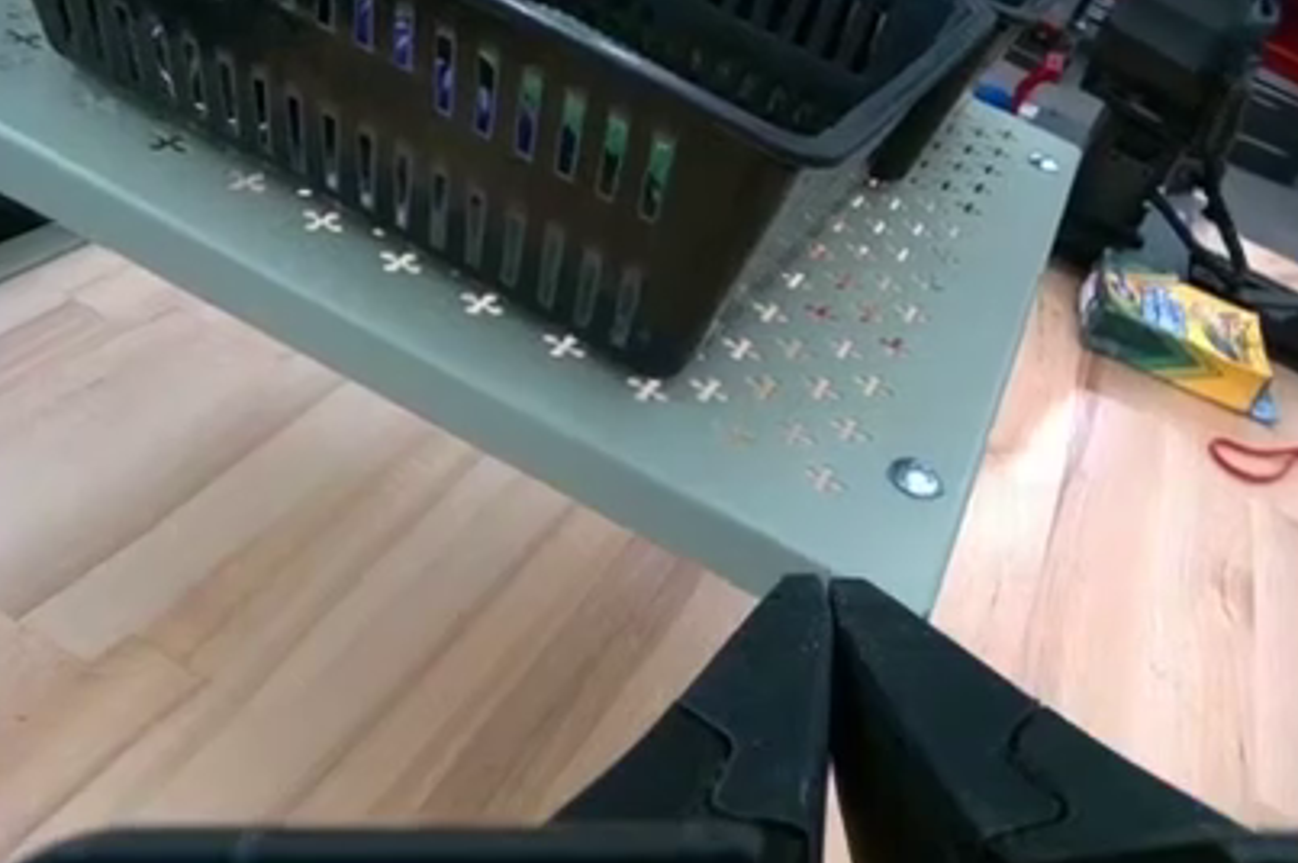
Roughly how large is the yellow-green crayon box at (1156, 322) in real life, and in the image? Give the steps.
Physical span ≈ 10.7 cm
Edges: (1084, 291), (1270, 372)
Apparent span = √((1270 - 1084)² + (372 - 291)²) = 203 px
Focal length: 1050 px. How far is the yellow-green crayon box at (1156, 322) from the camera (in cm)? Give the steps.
Distance = focal length · physical span / apparent span = 1050 · 10.7 / 203 = 55.3 cm
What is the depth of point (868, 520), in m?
0.167
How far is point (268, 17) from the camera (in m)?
0.157
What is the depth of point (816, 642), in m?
0.087
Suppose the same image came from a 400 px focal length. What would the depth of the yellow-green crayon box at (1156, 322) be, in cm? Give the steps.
Distance = focal length · physical span / apparent span = 400 · 10.7 / 203 = 21.1 cm
